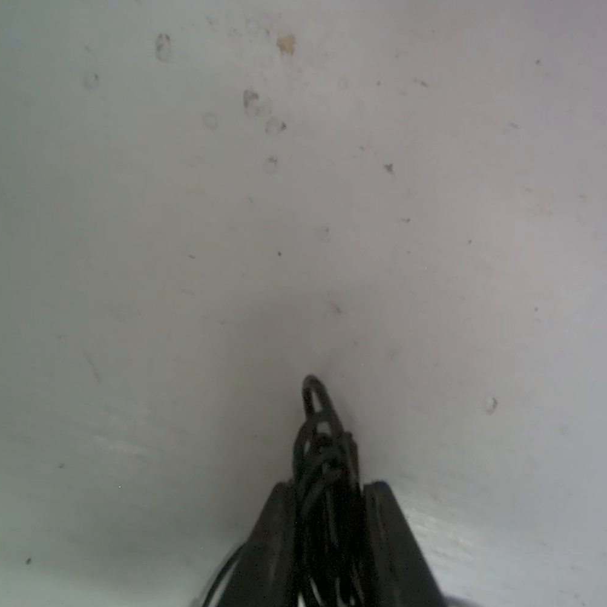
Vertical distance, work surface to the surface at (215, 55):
0 millimetres.
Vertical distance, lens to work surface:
97 millimetres.
